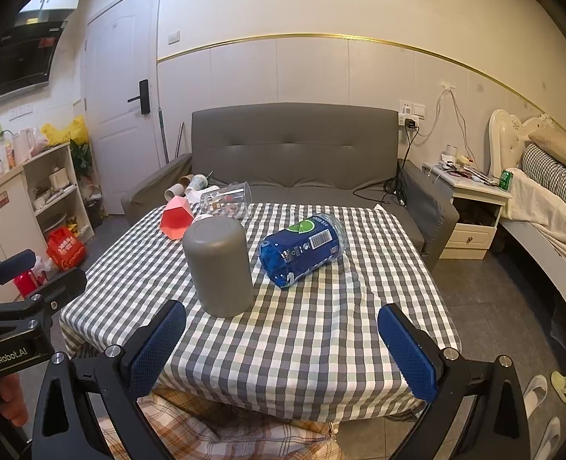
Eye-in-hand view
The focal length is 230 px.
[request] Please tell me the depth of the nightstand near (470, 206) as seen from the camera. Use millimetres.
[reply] 986
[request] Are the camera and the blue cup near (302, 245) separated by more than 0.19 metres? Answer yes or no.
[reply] yes
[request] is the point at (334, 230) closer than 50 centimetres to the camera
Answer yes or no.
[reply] yes
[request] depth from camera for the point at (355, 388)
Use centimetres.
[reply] 17.1
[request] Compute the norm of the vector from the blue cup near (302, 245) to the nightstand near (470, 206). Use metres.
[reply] 1.270
